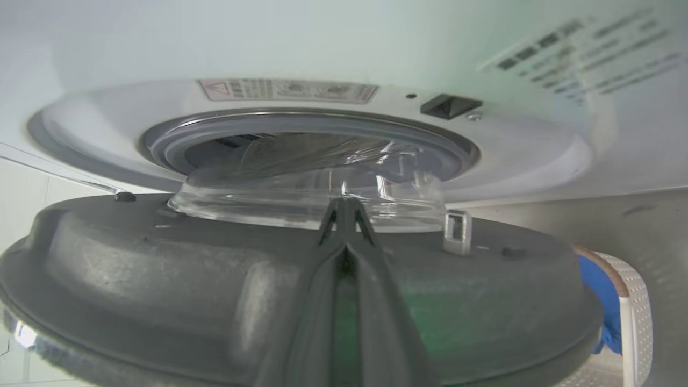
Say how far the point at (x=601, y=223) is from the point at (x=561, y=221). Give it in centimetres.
6.0 centimetres.
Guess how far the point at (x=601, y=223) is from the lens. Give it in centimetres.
43.8 centimetres.
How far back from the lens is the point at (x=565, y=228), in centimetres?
48.5 centimetres.
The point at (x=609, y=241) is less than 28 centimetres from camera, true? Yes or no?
No.
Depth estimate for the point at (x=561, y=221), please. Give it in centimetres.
49.0 centimetres.
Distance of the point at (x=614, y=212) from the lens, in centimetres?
42.3 centimetres.
